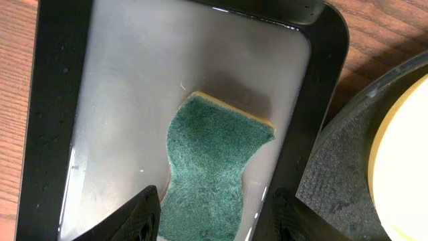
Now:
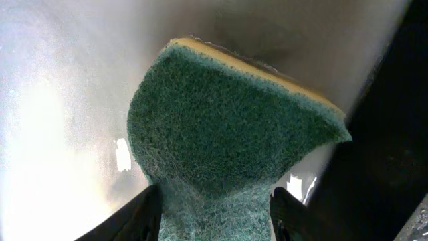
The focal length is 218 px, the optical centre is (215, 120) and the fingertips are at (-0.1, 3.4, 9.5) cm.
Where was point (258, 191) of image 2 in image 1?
[235, 171]
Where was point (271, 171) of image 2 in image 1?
[241, 159]
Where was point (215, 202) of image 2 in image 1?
[212, 175]
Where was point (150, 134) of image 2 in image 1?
[179, 138]
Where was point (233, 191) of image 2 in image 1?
[221, 170]
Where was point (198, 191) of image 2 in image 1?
[202, 169]
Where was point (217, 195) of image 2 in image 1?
[213, 171]
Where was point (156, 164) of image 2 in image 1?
[180, 156]
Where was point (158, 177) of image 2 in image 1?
[179, 164]
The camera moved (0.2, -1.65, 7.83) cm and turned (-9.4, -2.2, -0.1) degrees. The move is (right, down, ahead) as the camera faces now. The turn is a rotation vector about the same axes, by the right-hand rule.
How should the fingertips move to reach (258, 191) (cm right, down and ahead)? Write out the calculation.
In image 1: (235, 171)
Lens distortion: small
Without the rotation = (235, 171) rotated by (9.4, 2.2, 0.1) degrees = (243, 135)
Parallax in y = 135 − 191 = -56 px
Pixels from centre = 135 − 120 = 15 px
Depth = (focal length × move down − pixels from centre × move ahead) / parallax = (218 × (-1.65) − 15 × 7.83) / (-56) = (-359.7 − 117.45) / (-56) = -477.15 / (-56) = 8.5 cm
Right of the camera = (x − centre x) × depth / focal length = (258 − 215) × 8.5 / 218 = 1.7 cm
Down from the camera = (y − centre y) × depth / focal length = (191 − 120) × 8.5 / 218 = 2.8 cm
From the fingertips = (right, down, depth) − fingertips = (1.7, 2.8, 8.5) − (-0.1, 3.4, 9.5) = (1.8, -0.6, -1.0) cm
Is that point where the fingertips would close? maybe
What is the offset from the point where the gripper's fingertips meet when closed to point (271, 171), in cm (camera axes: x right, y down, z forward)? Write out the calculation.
In image 1: (241, 159)
Lens distortion: small
Without the rotation = (241, 159) rotated by (9.4, 2.2, 0.1) degrees = (249, 123)
Parallax in y = 123 − 171 = -48 px
Pixels from centre = 123 − 120 = 3 px
Depth = (focal length × move down − pixels from centre × move ahead) / parallax = (218 × (-1.65) − 3 × 7.83) / (-48) = (-359.7 − 23.49) / (-48) = -383.19 / (-48) = 8.0 cm
Right of the camera = (x − centre x) × depth / focal length = (271 − 215) × 8.0 / 218 = 2.1 cm
Down from the camera = (y − centre y) × depth / focal length = (171 − 120) × 8.0 / 218 = 1.9 cm
From the fingertips = (right, down, depth) − fingertips = (2.1, 1.9, 8.0) − (-0.1, 3.4, 9.5) = (2.2, -1.5, -1.5) cm
Is that point where the fingertips would close? no
